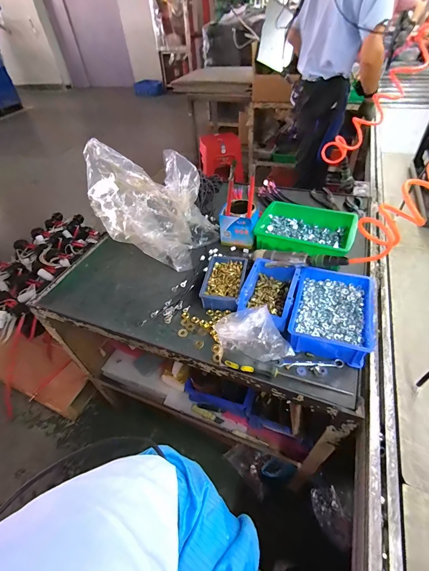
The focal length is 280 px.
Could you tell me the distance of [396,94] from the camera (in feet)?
6.778

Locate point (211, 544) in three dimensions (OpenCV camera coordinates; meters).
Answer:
(-0.003, 0.251, 0.270)

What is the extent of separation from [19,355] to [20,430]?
33.7 centimetres

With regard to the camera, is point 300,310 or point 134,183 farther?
point 134,183

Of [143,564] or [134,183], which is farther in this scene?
[134,183]

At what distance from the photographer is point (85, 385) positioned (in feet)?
4.073

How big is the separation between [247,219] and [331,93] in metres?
0.932

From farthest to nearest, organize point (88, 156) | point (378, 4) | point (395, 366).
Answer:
point (378, 4) → point (88, 156) → point (395, 366)

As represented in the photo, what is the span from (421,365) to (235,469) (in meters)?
0.804

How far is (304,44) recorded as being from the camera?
4.160 feet

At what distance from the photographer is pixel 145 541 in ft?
0.675

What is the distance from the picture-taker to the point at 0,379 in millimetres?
1356

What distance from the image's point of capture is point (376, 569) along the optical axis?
1.154ft

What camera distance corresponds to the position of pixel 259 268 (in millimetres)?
661

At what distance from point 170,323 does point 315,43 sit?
1322 millimetres

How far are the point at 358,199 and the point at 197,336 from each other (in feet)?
2.339

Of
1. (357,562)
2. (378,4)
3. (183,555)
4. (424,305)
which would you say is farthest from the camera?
(378,4)

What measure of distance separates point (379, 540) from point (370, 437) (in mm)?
131

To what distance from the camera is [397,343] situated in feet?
1.885

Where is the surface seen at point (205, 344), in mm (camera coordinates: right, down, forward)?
(-19, 126, 593)

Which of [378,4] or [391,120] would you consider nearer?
[378,4]

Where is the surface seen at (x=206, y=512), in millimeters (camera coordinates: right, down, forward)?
(-8, 231, 284)

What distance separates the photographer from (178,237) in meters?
0.795
